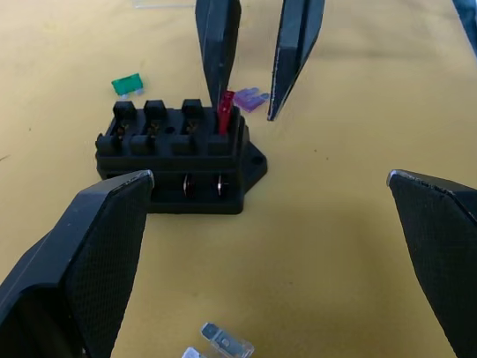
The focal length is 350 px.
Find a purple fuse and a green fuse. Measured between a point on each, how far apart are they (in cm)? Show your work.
Purple fuse: at (247, 98), depth ≈ 20.2 cm
Green fuse: at (130, 84), depth ≈ 22.2 cm
Gap across the image ≈ 7.5 cm
Depth gap = 22.2 − 20.2 = 2.0 cm
Straight-line distance = √(gap across the image² + depth gap²) = √(7.5² + 2.0²) = 7.8 cm
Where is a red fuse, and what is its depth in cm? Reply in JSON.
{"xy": [225, 107], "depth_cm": 14.8}
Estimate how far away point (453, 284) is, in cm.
7.2
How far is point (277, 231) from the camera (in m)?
0.138
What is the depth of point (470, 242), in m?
0.067
